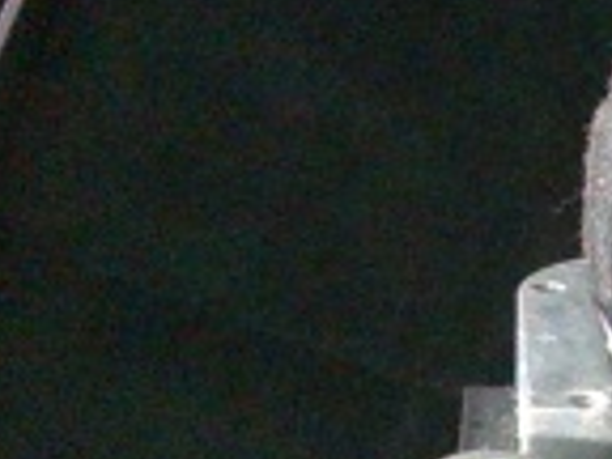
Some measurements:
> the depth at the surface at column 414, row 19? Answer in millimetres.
1255
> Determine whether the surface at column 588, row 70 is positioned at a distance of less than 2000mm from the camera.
Yes.
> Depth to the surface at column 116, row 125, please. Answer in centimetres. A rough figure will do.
119
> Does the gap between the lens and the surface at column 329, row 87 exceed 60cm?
Yes.
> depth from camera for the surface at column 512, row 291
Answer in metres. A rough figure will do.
1.36
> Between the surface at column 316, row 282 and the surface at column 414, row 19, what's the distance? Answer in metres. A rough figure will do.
0.38
